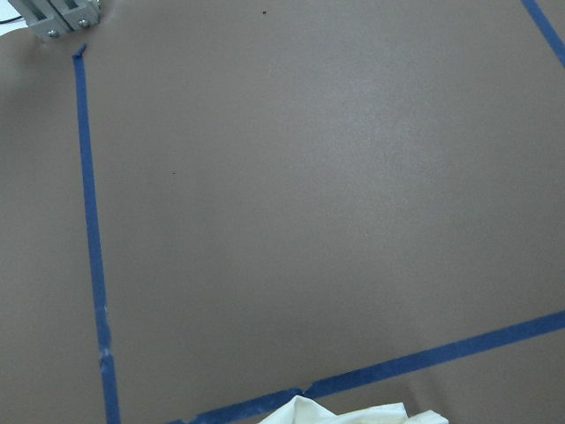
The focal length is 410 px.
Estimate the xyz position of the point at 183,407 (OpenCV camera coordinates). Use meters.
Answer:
(-0.067, 0.131, 0.272)

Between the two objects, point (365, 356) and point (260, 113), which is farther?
point (260, 113)

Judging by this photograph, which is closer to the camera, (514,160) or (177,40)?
(514,160)

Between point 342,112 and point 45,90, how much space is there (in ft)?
0.935

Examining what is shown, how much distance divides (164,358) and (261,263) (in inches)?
3.70

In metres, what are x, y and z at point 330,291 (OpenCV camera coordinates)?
(0.033, 0.057, 0.284)

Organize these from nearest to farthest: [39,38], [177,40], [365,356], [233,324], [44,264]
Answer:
[365,356]
[233,324]
[44,264]
[177,40]
[39,38]

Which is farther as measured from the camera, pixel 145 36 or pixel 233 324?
pixel 145 36

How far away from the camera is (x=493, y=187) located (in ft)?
0.959

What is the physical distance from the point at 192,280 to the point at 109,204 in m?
0.100

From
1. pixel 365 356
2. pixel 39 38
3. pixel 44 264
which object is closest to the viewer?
pixel 365 356

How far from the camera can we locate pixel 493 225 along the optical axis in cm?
28.3

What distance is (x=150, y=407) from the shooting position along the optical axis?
0.904 ft

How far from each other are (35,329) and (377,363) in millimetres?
252

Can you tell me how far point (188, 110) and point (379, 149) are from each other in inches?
6.58

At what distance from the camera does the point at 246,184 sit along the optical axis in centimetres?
32.4

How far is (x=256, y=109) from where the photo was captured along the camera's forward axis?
34.7 cm

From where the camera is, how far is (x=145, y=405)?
276 millimetres

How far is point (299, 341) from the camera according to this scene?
0.906 ft

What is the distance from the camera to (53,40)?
16.16 inches

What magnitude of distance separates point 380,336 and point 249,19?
0.302m

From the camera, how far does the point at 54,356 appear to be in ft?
0.977

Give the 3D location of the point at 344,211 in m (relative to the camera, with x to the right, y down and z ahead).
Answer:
(0.045, 0.001, 0.303)
